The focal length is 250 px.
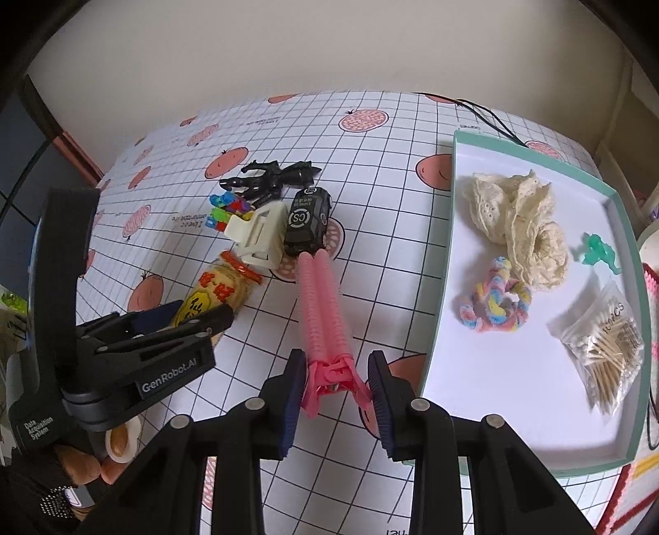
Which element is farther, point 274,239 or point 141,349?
point 274,239

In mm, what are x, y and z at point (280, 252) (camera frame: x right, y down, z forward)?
(-45, -32, 207)

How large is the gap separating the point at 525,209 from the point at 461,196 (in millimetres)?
74

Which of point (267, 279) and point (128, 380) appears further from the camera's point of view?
point (267, 279)

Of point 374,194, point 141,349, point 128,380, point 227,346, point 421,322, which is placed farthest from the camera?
point 374,194

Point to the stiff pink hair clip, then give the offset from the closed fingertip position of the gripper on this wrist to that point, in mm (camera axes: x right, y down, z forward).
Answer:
[325, 313], offset (-6, -24, 5)

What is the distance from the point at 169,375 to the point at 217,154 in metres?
0.36

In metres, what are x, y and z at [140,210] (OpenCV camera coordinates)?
(-0.328, -0.136, 0.319)

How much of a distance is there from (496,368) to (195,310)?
0.737 ft

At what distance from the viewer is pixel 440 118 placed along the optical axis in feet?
0.86

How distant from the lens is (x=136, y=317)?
0.492ft

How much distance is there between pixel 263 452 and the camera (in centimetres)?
6.6

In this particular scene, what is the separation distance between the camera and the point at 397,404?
81 millimetres

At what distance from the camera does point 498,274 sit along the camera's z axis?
139 mm

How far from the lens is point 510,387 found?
134 mm

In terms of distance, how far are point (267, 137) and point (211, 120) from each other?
0.24 metres

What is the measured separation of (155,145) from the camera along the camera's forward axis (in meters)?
0.46

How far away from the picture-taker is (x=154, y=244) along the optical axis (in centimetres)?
26.7
